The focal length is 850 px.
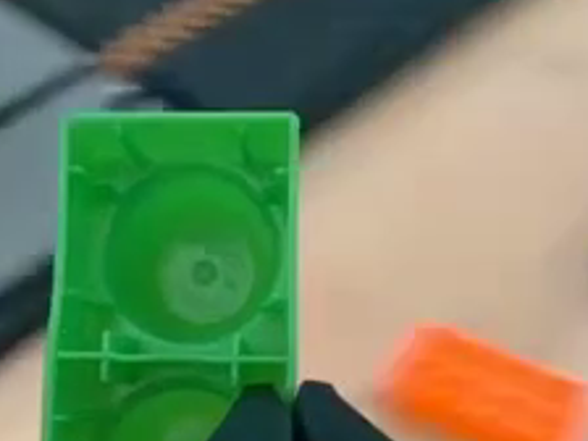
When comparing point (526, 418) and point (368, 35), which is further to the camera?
point (368, 35)

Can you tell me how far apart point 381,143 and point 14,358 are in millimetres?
209

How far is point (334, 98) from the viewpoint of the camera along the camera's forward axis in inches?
17.24

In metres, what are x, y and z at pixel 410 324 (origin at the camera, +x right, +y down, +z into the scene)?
(0.047, 0.043, 0.357)

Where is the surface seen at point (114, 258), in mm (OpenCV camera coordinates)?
(-23, 5, 108)

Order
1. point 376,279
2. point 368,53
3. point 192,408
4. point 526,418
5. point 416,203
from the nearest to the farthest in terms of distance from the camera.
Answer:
point 192,408 < point 526,418 < point 376,279 < point 416,203 < point 368,53

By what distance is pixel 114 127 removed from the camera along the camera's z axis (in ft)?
0.359

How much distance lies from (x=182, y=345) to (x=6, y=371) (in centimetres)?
25.3

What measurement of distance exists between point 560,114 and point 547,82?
26mm

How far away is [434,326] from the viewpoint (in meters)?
0.331

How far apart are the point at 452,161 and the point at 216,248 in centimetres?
33.1

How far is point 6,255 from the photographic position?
4.820 feet

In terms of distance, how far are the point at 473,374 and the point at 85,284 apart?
0.236 meters

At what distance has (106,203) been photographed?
10.9cm

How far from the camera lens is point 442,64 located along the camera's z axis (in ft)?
1.580

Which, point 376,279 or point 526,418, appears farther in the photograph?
point 376,279

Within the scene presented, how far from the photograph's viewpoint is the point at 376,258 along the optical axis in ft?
1.251

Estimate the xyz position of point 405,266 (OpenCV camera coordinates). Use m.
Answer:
(0.048, 0.021, 0.379)

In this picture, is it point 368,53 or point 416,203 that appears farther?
point 368,53

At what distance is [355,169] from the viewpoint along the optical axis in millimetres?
421

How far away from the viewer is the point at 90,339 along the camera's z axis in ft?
0.344

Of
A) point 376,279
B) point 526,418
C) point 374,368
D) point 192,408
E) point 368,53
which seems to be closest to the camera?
point 192,408

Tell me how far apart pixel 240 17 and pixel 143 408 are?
0.460 meters
